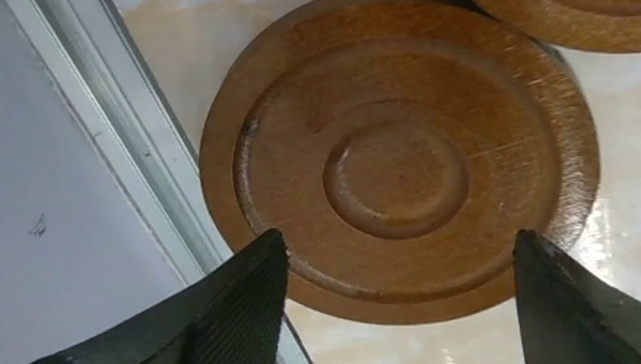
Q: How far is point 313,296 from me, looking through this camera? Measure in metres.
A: I'd say 0.205 metres.
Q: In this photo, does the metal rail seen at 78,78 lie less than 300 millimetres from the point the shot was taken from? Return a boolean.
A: True
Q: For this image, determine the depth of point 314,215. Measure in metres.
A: About 0.188 metres.
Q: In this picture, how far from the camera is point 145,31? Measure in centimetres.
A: About 16.7 centimetres.
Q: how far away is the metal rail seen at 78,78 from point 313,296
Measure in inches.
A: Close to 4.4 inches.
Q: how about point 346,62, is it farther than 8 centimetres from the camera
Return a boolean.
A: True
